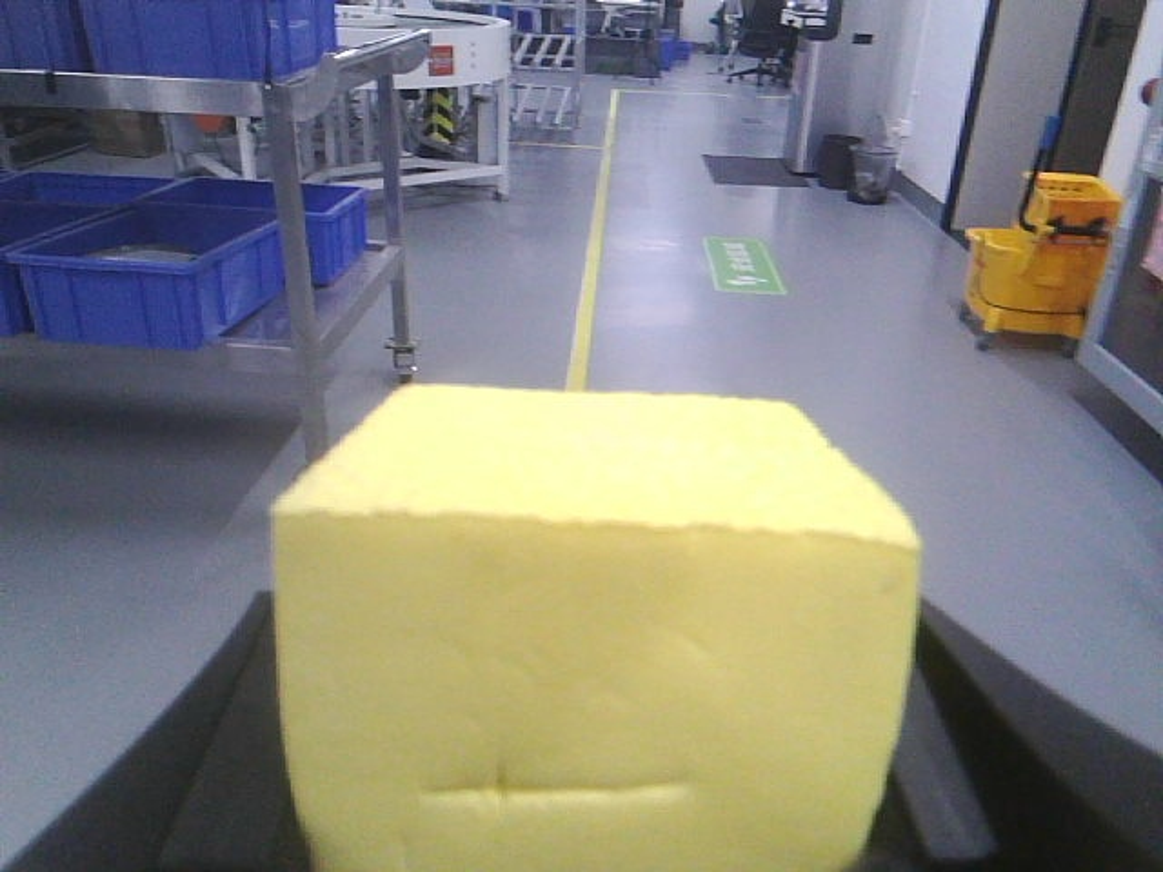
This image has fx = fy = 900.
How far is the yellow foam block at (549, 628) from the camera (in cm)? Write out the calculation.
Real span ≈ 5.4 cm
Edge pixels: (277, 628), (914, 628)
Span in pixels = 914 - 277 = 637 px
Depth = focal length · real span / span in pixels = 900 · 5.4 / 637 = 7.6 cm
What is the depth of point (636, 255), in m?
3.599
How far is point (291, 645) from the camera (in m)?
0.075
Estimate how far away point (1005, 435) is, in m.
2.333
